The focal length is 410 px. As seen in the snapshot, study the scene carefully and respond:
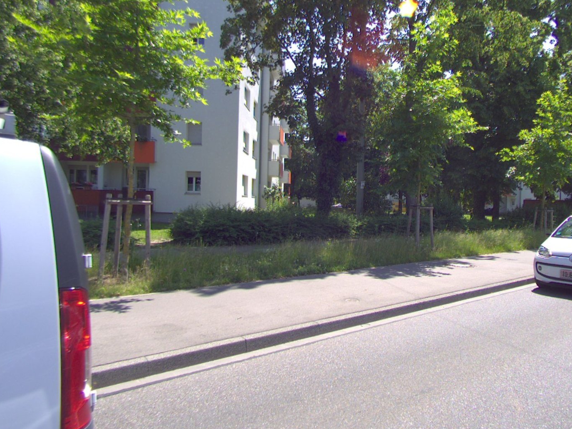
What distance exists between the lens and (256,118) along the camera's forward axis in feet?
96.8

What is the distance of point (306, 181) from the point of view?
15.0m

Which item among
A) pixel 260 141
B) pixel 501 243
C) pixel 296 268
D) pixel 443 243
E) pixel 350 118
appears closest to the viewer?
pixel 296 268

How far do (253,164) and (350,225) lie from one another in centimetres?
1519

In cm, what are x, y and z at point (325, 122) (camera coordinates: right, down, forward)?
(137, -303, 1404)

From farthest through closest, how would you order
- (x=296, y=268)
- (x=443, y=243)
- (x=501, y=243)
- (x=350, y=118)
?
(x=350, y=118), (x=501, y=243), (x=443, y=243), (x=296, y=268)

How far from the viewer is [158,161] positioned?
23.4 metres

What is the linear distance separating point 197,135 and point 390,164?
14.8 metres

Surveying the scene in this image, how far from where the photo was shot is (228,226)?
1227 cm

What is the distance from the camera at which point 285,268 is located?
7.94 m

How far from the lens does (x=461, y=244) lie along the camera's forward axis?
11.7 m

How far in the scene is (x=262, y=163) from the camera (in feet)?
104

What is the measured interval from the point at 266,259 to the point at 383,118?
19.7ft

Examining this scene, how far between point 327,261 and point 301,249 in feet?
2.14

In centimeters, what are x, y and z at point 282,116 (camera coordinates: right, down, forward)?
(-12, -315, 1378)

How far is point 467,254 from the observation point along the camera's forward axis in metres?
11.3

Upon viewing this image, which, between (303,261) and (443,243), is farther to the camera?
(443,243)

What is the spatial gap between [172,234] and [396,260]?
7.62 metres

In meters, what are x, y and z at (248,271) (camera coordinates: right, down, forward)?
(-0.67, 0.97, 7.48)

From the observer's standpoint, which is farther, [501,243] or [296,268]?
[501,243]

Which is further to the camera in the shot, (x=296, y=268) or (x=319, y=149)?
(x=319, y=149)

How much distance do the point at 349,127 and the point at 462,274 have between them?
22.0ft

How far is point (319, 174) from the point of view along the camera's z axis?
1471 centimetres
